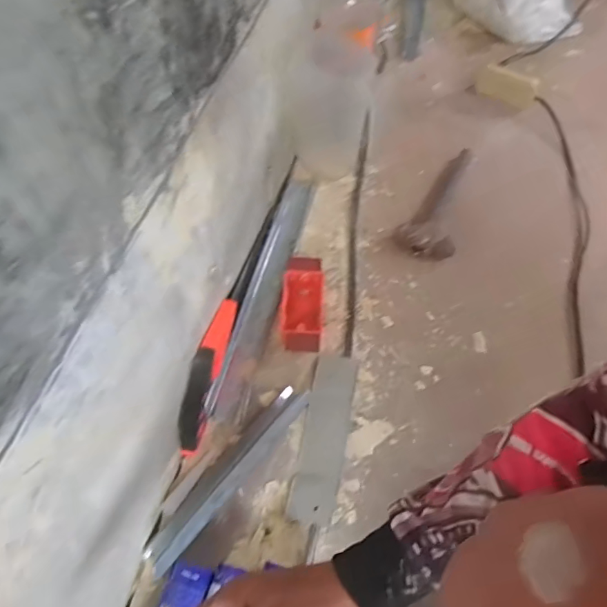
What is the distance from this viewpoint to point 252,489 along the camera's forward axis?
0.58 meters

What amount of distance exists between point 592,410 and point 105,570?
17.64 inches

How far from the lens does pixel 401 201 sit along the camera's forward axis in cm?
83.7

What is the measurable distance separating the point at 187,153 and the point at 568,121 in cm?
78.0

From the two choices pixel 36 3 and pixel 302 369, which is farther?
pixel 302 369

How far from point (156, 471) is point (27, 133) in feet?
1.28

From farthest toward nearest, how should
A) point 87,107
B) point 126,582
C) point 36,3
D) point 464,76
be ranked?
point 464,76
point 126,582
point 87,107
point 36,3

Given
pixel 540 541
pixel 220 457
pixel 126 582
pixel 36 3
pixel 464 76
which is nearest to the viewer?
pixel 540 541

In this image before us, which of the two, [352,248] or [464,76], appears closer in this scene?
[352,248]

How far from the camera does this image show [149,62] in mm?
373

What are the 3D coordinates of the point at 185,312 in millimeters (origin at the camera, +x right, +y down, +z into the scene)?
(-131, 10, 524)

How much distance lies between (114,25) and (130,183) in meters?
0.11

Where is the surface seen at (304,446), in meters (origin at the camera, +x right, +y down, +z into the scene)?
(0.001, 0.182, 0.604)

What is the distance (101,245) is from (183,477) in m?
0.35

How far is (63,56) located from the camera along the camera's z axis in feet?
0.92

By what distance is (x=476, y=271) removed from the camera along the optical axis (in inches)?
29.32

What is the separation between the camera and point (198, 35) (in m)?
0.45

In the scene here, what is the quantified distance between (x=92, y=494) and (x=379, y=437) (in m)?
0.35

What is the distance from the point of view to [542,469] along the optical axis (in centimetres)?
27.6

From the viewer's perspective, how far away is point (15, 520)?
1.053ft

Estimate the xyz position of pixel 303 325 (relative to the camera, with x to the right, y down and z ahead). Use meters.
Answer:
(0.000, 0.031, 0.654)

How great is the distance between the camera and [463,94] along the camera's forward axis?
973mm

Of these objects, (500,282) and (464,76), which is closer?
(500,282)
